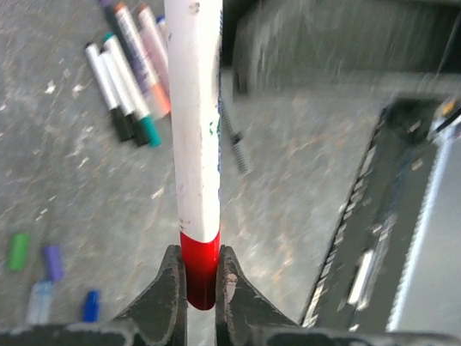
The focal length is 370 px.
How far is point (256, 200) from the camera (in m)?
0.42
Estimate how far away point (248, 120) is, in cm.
43.2
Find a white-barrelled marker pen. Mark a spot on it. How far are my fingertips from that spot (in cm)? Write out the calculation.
Where the fingertips would meet: at (203, 253), depth ≈ 14.9 cm
White-barrelled marker pen: at (125, 133), depth ≈ 36.2 cm
Forward = object depth - fingertip depth = 36.2 - 14.9 = 21.3 cm
Right of the fingertips ≈ -7.9 cm
Down from the fingertips ≈ -9.0 cm
Straight-line distance = √(forward² + right² + down²) = √(21.3² + (-7.9)² + (-9.0)²) = 24.4 cm
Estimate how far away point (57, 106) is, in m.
0.35
